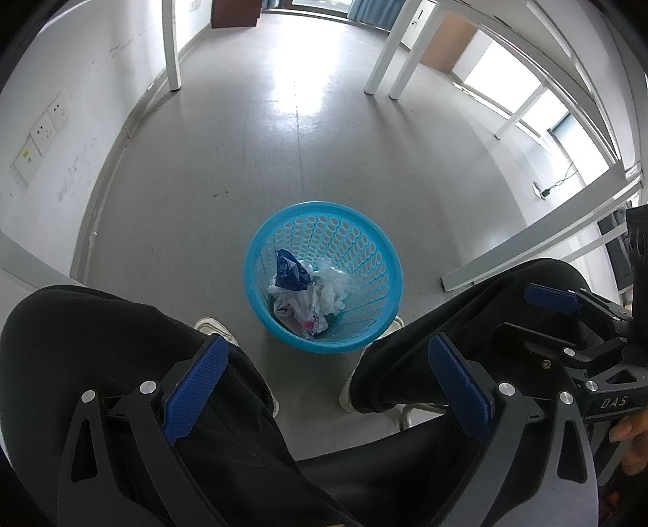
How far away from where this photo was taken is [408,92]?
1172mm

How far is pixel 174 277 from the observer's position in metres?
0.52

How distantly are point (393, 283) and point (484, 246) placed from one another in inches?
25.76

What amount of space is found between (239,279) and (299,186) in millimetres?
323

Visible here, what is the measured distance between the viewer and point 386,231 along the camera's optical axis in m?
0.71

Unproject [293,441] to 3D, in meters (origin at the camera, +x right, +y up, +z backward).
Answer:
(-0.071, -0.380, -0.467)

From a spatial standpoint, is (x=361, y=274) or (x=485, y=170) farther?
(x=485, y=170)

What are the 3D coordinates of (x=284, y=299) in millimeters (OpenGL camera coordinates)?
(-83, -58, -503)

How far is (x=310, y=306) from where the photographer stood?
1.655ft

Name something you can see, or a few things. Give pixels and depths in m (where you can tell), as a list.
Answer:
- printed plastic bag (300, 312): 0.499 m
- blue perforated basket (377, 243)
- grey floor (243, 162): 0.682 m
- dark blue wrapper (292, 270): 0.490 m

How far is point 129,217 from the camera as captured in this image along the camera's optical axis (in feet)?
1.75

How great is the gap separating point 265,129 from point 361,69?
942mm

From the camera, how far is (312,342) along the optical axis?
1.094 ft

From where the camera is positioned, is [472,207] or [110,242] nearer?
[110,242]

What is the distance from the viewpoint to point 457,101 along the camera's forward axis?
1391mm

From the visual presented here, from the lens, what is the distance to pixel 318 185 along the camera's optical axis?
714 millimetres

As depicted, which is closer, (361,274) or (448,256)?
(361,274)

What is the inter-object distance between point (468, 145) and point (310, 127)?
919 mm
